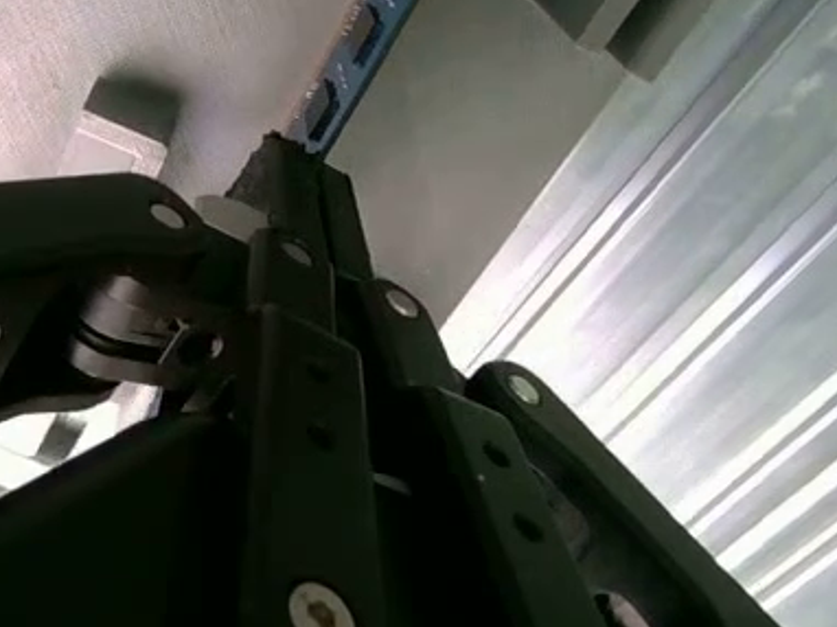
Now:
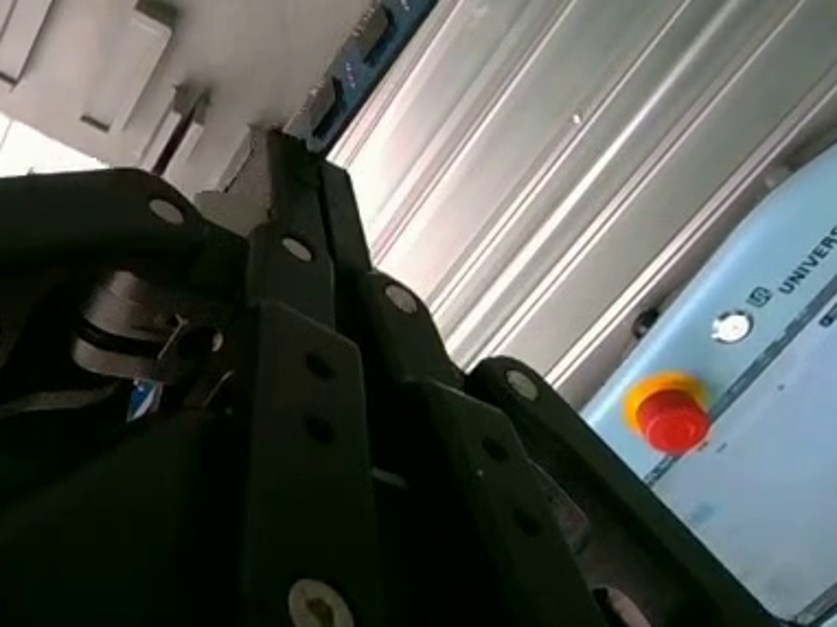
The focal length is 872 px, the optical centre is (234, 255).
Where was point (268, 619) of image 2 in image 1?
on the gripper
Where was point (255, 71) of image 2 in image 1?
hidden
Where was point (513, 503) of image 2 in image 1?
on the gripper
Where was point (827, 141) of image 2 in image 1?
out of view
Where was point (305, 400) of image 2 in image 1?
on the gripper
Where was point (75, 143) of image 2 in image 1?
out of view
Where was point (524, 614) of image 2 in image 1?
on the gripper
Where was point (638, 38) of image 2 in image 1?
out of view
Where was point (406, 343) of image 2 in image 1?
on the gripper
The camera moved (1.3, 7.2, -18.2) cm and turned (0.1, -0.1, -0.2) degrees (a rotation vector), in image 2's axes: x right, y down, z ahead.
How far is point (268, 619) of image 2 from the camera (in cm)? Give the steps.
In image 1: it moves with the camera, so can't triangulate
Depth by eye ≈ 6.4 cm
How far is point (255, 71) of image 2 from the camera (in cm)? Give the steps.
In image 1: hidden, so can't triangulate
Depth by eye ≈ 36.2 cm
